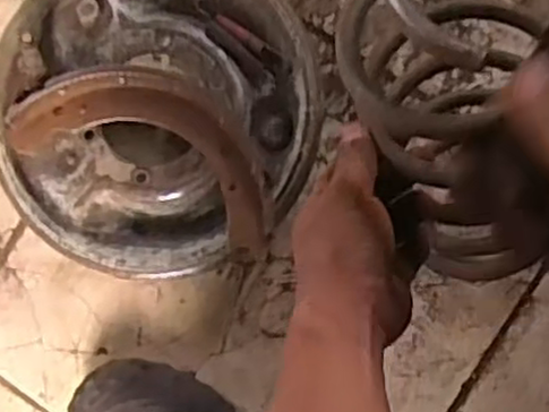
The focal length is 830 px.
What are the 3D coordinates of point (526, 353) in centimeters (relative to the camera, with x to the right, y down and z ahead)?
(20.2, 11.8, 63.8)

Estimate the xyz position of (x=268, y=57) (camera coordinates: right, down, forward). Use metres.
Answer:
(-0.003, -0.118, 0.678)

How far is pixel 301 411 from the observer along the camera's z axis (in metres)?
0.361

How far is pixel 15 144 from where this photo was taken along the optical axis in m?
0.692

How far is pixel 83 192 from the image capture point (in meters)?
0.702

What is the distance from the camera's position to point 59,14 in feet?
2.305

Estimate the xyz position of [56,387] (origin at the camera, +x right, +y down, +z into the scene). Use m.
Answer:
(-0.190, 0.159, 0.730)

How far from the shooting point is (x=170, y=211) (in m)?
0.702

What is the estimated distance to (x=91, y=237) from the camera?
69.3cm

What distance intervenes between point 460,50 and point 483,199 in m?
0.067

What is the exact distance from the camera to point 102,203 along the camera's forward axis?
700mm

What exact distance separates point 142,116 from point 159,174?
0.167ft

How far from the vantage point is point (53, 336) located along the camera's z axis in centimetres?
73.8

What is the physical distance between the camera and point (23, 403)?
744mm

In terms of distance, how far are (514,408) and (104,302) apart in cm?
36.0

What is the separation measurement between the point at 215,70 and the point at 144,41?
0.066 metres

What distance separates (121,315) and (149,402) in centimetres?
10.6

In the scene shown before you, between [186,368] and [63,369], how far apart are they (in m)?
0.110
